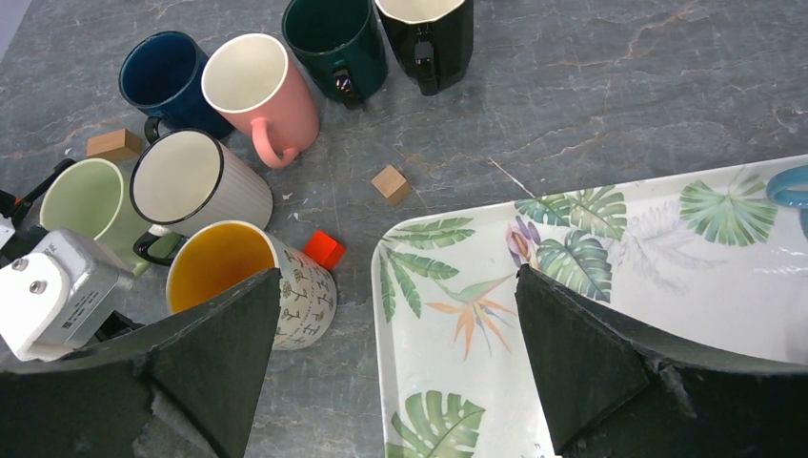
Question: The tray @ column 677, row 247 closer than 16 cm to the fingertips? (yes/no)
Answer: No.

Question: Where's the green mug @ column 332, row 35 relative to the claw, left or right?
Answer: It's left for the green mug @ column 332, row 35.

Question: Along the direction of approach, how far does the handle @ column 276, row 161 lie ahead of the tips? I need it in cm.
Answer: The handle @ column 276, row 161: 19.4 cm.

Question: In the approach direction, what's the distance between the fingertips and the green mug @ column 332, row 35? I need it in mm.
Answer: 342 mm ahead.

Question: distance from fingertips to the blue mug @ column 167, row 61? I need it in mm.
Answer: Estimated at 426 mm.

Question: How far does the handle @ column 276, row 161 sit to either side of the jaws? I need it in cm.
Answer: Something like 10.9 cm to the left.

